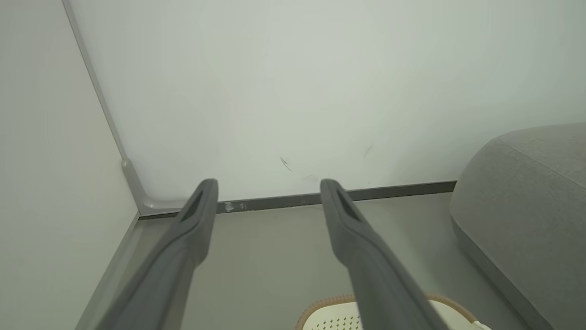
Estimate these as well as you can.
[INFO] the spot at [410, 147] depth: 0.87 m
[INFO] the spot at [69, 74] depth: 0.55 m
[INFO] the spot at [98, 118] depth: 0.65 m
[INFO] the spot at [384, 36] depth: 0.68 m
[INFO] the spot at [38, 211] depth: 0.45 m
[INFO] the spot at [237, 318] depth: 0.61 m
